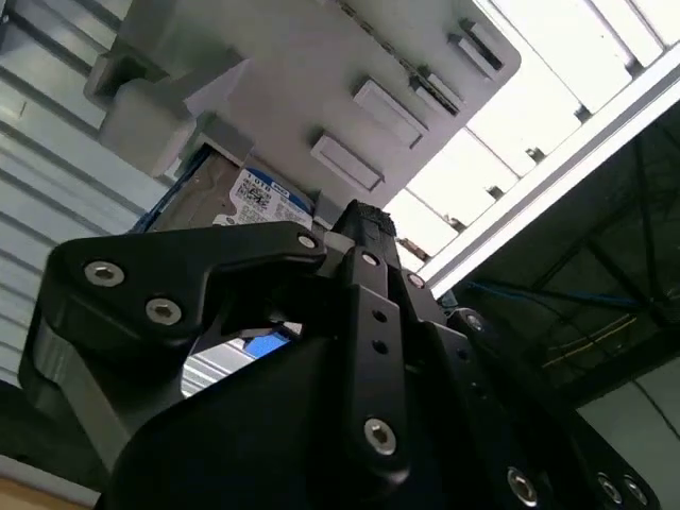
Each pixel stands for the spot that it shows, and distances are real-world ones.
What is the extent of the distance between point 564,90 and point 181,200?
26.2cm

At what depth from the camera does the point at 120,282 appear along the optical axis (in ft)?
0.233

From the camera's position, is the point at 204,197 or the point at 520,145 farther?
the point at 520,145

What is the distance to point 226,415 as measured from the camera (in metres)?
0.064

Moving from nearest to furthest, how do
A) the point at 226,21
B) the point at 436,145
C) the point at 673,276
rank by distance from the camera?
the point at 226,21, the point at 436,145, the point at 673,276

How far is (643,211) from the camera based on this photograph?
118.4cm

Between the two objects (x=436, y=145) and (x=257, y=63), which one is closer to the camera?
(x=257, y=63)

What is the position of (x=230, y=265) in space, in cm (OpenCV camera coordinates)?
(-2.3, 0.3, 9.0)

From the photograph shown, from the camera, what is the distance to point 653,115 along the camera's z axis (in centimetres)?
29.3

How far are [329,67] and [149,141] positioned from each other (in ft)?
0.497

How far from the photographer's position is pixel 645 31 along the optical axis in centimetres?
26.7

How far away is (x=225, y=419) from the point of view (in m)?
0.063

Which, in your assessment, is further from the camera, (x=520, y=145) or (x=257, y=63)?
(x=520, y=145)

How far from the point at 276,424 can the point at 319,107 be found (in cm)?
25.6

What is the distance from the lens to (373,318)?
9.0cm

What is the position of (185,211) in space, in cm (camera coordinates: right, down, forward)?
(-7.6, -2.0, 20.9)

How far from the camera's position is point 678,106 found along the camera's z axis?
3.453ft

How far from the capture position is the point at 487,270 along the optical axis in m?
1.316

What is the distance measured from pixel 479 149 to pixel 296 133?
13.5 centimetres

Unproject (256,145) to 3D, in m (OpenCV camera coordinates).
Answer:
(-0.058, -0.078, 0.303)

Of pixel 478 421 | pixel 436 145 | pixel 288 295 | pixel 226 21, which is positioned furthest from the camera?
pixel 436 145

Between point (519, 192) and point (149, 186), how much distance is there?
29.1 cm

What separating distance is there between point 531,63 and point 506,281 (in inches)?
45.17
